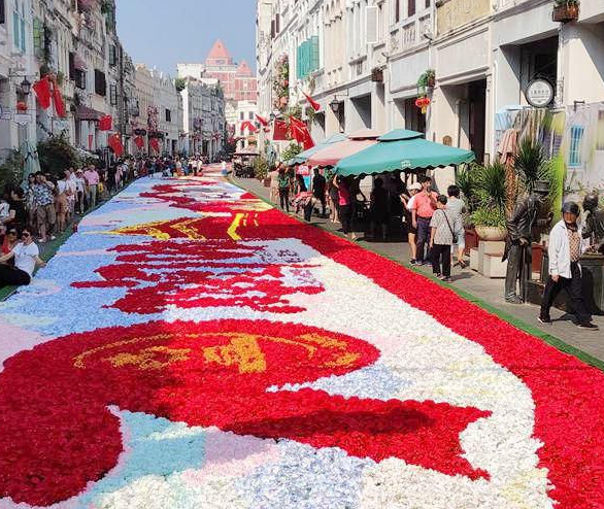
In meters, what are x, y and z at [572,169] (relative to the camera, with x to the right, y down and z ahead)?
(4.76, -1.49, 15.37)

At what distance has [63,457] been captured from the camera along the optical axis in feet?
20.7

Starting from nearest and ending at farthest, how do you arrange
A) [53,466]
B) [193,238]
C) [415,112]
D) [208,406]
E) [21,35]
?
[53,466] < [208,406] < [193,238] < [415,112] < [21,35]

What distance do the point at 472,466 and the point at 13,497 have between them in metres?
3.13

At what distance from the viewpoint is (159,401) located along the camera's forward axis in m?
7.79

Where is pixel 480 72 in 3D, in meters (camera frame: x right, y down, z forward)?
(4.39, -4.47, 21.48)

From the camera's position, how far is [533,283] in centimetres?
1311

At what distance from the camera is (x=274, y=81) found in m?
63.1

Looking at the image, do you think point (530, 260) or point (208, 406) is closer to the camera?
point (208, 406)

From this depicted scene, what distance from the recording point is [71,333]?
10.7 m

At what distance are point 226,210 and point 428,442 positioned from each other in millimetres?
25109

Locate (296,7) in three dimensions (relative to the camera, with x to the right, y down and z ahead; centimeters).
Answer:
(-35, -1548, 5504)

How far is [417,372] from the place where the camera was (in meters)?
8.93

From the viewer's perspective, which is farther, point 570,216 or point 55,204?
point 55,204

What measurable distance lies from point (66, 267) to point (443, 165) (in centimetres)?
838

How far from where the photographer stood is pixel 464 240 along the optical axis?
16946 millimetres

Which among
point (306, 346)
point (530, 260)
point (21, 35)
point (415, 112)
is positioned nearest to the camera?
point (306, 346)

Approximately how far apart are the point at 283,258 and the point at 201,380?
951 cm

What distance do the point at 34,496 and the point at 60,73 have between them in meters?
40.9

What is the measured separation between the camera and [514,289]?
13387 millimetres

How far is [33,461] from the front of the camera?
246 inches

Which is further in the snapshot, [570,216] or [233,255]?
[233,255]

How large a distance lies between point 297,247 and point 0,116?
36.7 feet
